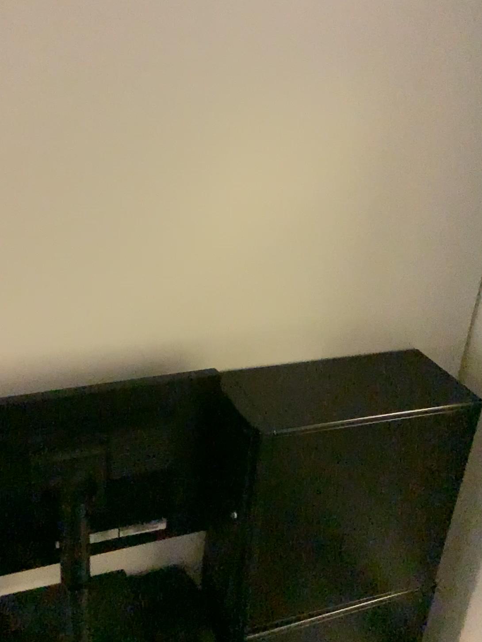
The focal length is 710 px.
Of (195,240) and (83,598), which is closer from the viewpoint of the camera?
(195,240)

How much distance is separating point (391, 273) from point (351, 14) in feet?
1.63

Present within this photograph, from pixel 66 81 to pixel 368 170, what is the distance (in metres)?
0.56

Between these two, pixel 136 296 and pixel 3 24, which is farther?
pixel 136 296

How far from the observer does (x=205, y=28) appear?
3.49 feet

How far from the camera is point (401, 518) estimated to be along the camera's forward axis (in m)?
1.55

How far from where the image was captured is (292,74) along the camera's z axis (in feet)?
3.77

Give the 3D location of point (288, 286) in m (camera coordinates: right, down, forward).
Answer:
(0.09, -0.06, 1.33)

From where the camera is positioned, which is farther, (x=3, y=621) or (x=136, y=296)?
(x=3, y=621)

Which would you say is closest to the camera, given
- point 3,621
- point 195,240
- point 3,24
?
point 3,24

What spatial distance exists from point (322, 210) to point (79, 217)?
44 cm

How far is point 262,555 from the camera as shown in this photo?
1.43 m

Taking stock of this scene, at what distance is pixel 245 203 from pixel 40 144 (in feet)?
1.18

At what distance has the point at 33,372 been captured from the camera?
1.21 metres

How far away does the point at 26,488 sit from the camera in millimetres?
1162

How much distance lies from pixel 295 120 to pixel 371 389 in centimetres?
57

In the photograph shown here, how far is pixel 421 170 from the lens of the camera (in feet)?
4.34

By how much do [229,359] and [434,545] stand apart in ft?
2.49

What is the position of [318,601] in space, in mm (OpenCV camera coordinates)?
(162, 587, 1504)

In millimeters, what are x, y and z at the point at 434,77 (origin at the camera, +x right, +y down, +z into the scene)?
(341, -429, 1248)

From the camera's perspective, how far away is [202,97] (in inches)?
43.7

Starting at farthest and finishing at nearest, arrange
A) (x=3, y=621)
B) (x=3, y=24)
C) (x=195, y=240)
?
(x=3, y=621), (x=195, y=240), (x=3, y=24)

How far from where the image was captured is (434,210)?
1.38 metres
